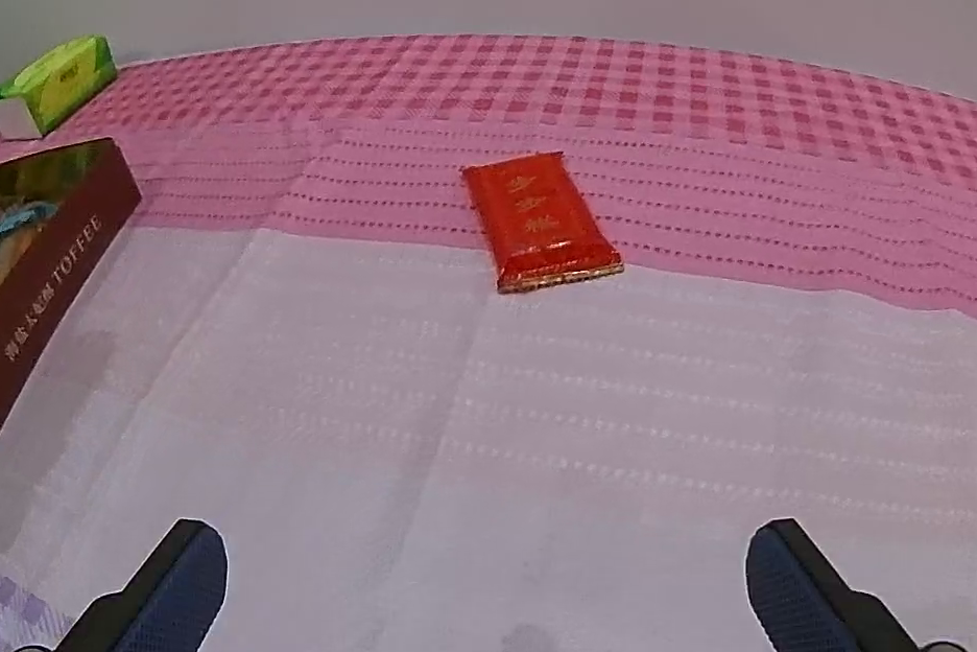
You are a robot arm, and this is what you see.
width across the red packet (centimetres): 6
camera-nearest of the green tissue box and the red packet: red packet
